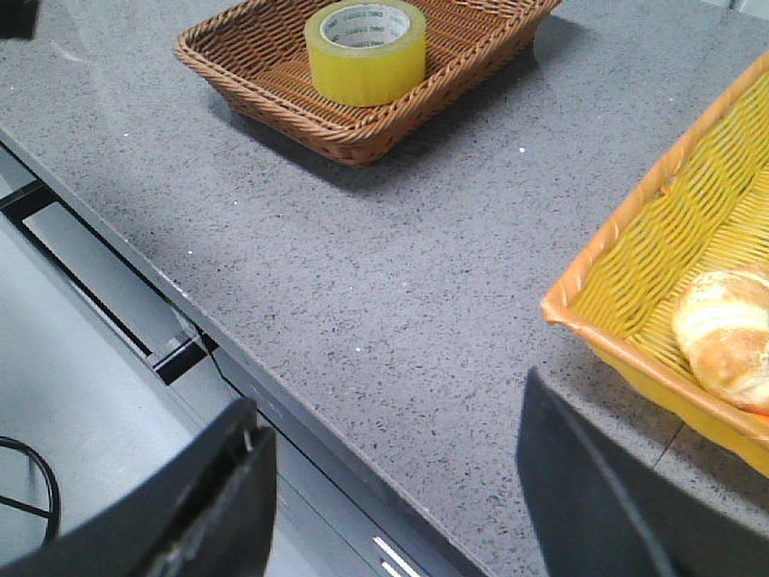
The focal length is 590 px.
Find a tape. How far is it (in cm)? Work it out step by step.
Location: (362, 65)
Opposite edges: (309, 53), (425, 53)
Apparent size = 425 − 309 = 116 px
True size ≈ 10.4 cm
Depth = focal length × true size / apparent size = 590 × 10.4 / 116 = 52.9 cm
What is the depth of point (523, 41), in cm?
57.1
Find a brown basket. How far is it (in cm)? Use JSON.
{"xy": [249, 51], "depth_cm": 58.5}
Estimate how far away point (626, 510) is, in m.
0.072
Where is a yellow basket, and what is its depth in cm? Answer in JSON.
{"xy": [695, 216], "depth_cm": 40.6}
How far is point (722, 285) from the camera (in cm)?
32.5
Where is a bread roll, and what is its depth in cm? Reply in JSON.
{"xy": [722, 311], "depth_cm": 31.7}
